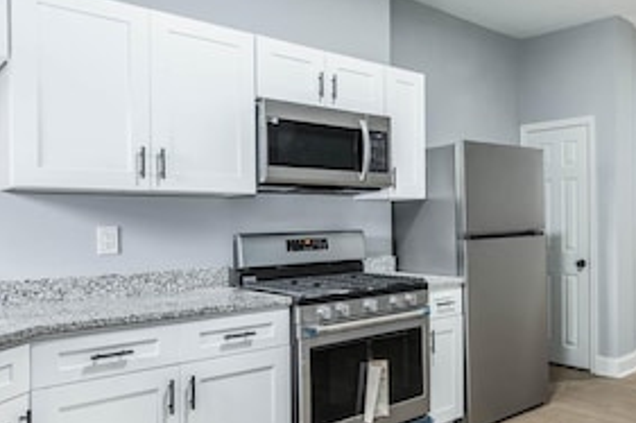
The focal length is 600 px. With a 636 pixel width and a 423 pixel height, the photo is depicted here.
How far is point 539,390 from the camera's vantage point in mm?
3822

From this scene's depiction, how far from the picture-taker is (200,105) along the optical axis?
2.98 meters

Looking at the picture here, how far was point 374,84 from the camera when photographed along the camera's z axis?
11.5 feet

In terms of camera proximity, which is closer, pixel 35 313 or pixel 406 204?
pixel 35 313

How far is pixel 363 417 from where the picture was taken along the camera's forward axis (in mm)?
2933

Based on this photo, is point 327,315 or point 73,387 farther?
point 327,315

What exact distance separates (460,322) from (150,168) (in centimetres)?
186

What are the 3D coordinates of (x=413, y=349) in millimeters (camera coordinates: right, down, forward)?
(520, 736, 3154)

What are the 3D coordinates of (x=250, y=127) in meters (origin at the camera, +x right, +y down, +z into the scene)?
(-0.28, -0.40, 3.09)

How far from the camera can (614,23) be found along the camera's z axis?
4.39 meters

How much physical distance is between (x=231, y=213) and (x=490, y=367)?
1.78 m

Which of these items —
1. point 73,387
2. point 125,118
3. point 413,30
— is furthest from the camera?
point 413,30

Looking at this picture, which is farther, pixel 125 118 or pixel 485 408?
pixel 485 408

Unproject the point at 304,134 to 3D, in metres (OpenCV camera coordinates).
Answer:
(-0.03, -0.38, 3.12)

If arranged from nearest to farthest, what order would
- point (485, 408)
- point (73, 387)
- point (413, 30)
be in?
point (73, 387) → point (485, 408) → point (413, 30)

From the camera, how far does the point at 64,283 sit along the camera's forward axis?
114 inches

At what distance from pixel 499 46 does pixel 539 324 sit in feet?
8.15

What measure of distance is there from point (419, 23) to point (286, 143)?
2.01 m

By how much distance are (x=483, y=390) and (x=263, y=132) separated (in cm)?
199

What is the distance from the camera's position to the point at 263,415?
8.94 feet

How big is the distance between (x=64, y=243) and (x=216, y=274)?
67cm

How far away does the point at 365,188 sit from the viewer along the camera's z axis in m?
3.36

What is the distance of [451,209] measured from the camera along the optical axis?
11.7 feet
